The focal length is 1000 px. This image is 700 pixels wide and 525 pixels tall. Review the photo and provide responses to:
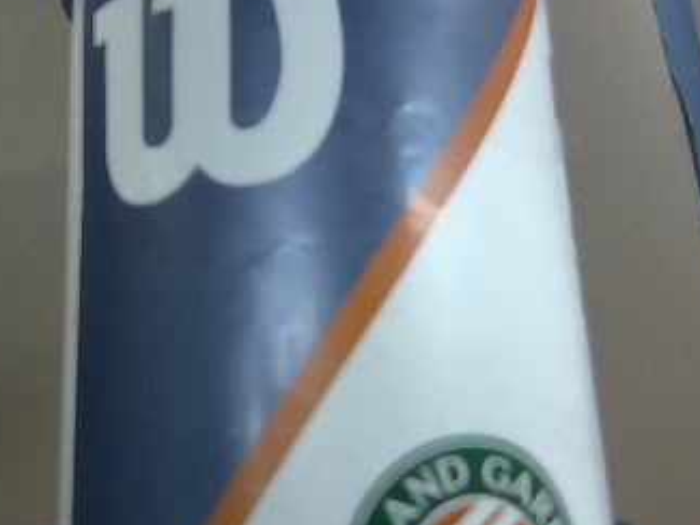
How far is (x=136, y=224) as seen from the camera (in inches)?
4.58

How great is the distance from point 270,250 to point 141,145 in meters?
0.02

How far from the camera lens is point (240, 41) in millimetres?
115

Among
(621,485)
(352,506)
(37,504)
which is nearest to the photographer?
(352,506)

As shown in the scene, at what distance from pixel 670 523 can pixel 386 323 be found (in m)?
0.16

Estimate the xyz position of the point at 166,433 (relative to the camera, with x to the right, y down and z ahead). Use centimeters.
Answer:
(-2.0, 1.9, 11.1)

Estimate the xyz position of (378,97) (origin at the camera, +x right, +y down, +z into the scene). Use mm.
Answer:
(3, -19, 115)

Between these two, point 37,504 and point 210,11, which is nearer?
point 210,11

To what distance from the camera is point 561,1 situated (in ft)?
0.83

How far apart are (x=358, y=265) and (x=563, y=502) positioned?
35 mm

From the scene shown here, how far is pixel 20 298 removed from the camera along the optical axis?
0.22 meters

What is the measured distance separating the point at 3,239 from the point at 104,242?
0.359ft

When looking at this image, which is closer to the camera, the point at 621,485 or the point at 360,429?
the point at 360,429

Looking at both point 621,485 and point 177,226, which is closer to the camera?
point 177,226

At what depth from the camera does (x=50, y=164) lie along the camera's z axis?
0.728ft

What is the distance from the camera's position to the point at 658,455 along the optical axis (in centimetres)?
24.5

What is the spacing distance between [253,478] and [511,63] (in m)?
0.06

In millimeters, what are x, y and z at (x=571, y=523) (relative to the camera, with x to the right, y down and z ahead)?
(25, 29, 117)

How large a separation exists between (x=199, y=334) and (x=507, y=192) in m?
0.04

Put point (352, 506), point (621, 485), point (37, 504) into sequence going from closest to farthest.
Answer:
point (352, 506) < point (37, 504) < point (621, 485)

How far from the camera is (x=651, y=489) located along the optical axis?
0.24 meters

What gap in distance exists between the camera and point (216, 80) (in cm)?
11.5

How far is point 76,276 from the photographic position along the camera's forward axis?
4.88 inches
